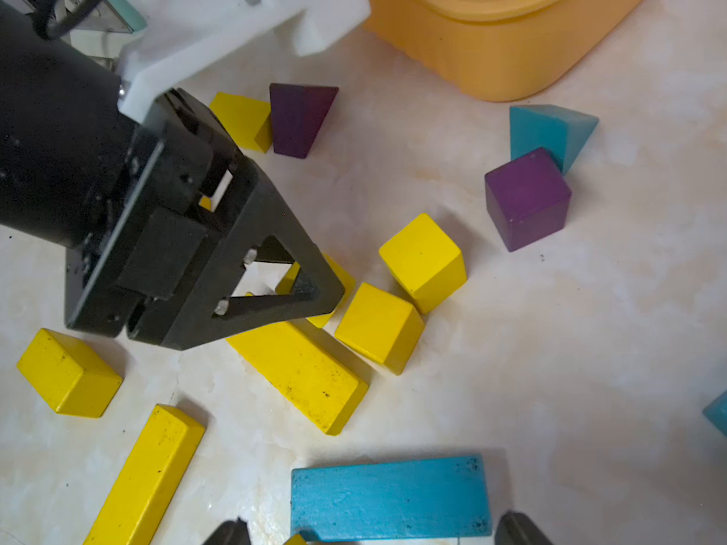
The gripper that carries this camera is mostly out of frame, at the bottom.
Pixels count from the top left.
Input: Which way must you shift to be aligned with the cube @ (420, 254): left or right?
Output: right
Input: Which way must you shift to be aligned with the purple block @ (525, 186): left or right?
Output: right
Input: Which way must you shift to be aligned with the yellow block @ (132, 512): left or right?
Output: left
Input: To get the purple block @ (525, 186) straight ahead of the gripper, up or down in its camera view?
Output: up
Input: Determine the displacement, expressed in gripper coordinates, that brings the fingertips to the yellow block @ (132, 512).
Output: 5.1 inches to the left, 3.7 inches down, 3.2 inches forward
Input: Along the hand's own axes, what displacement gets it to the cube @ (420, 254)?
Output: 0.8 inches to the right, 1.2 inches up, 4.7 inches forward
